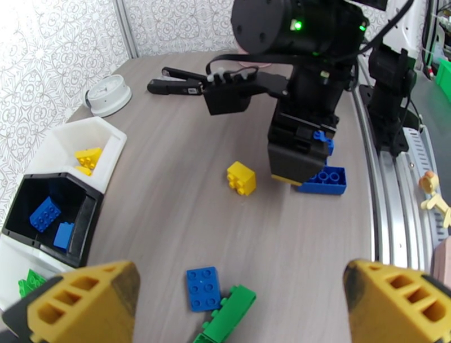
1. Measure the sideways offset of the square blue brick @ [203, 289] from the jaws. Give it in centimetres. Reply in plain English.
Approximately 3.7 cm to the left.
2. What is the remaining forward travel for the fingers to reach the square blue brick @ [203, 289] in centimetres? Reply in plain English.
Close to 7.5 cm.
3. Give the horizontal offset in the image from the fingertips to the long green brick @ [225, 316]. Give it in centimetres. Reply in plain English.
1.3 cm to the left to line up with the long green brick @ [225, 316].
4. Vertical offset of the square blue brick @ [203, 289] w.r.t. gripper axis, tool frame. Give it in centimetres. Reply in plain English.
12.9 cm down in the wrist view.
5. remaining gripper advance to the long green brick @ [225, 316] in centimetres? Reply in plain English.
The long green brick @ [225, 316]: 4.2 cm.
